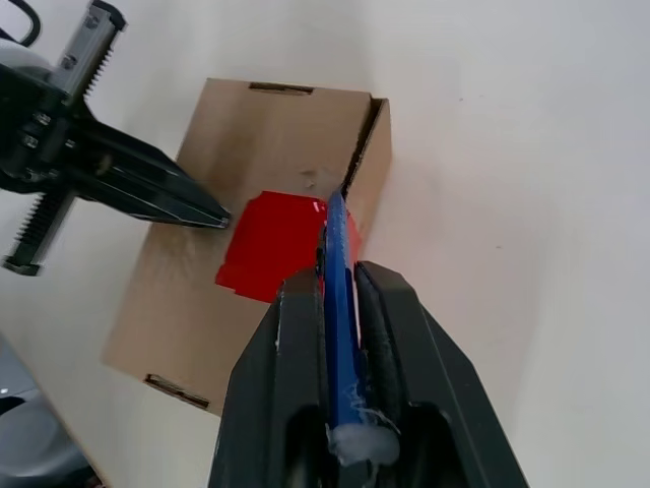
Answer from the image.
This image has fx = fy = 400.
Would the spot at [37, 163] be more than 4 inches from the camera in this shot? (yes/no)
Yes
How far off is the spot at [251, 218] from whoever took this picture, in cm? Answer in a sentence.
The range from the camera to the spot at [251, 218] is 17.0 centimetres.
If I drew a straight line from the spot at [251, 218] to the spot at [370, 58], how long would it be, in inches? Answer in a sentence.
The vector from the spot at [251, 218] to the spot at [370, 58] has a length of 6.2 inches.
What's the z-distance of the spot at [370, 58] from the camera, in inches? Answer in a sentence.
The camera sees the spot at [370, 58] at a depth of 10.4 inches.
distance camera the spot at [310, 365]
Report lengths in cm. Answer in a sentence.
The camera sees the spot at [310, 365] at a depth of 6.1 centimetres.
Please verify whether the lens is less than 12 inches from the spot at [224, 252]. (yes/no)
Yes
